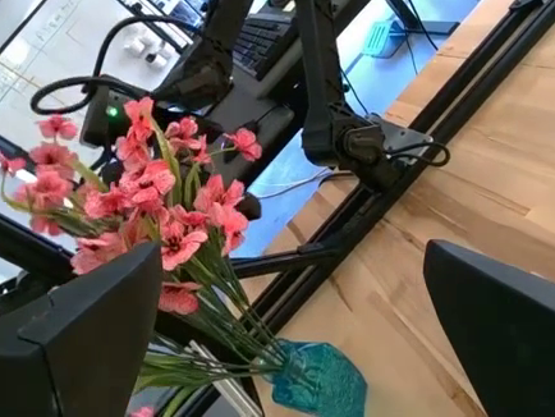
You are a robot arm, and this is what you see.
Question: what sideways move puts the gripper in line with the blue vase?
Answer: Right: 4.8 centimeters

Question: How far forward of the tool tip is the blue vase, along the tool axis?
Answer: 22.2 centimeters

